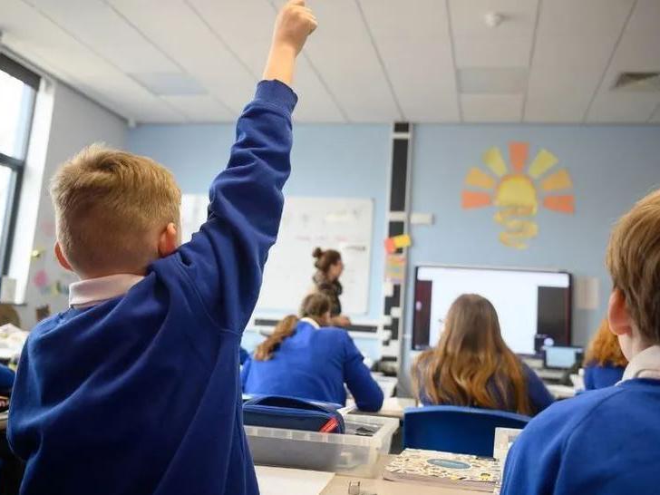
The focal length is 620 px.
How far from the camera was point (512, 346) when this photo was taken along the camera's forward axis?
15.7 feet

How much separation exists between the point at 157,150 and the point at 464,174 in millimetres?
2881

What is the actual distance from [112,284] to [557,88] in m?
4.20

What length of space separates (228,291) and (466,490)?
603 millimetres

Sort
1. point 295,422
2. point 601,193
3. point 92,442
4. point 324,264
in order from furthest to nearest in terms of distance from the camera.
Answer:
1. point 601,193
2. point 324,264
3. point 295,422
4. point 92,442

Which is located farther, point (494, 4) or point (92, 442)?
point (494, 4)

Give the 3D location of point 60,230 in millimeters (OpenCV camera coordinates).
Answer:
(-372, -23, 881)

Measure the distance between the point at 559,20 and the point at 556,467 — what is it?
11.0 feet

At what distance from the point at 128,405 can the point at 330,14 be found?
3.22 metres

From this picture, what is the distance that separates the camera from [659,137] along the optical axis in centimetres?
494

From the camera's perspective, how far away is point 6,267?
5.01 m

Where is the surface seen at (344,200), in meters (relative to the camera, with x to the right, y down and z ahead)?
(0.12, -0.41, 5.42)

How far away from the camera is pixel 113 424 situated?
749 millimetres

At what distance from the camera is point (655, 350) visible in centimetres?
67

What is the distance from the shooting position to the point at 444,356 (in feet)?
7.56

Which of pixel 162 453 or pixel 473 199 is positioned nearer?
pixel 162 453

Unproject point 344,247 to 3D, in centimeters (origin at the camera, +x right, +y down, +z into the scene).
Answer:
(12, 0, 536)

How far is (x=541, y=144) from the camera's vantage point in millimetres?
5107

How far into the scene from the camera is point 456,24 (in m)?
3.62

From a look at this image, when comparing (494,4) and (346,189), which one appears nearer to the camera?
(494,4)

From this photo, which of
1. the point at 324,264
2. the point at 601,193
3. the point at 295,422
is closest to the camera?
the point at 295,422

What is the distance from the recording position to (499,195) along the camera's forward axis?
16.8ft

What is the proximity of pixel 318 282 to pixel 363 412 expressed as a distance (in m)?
1.50
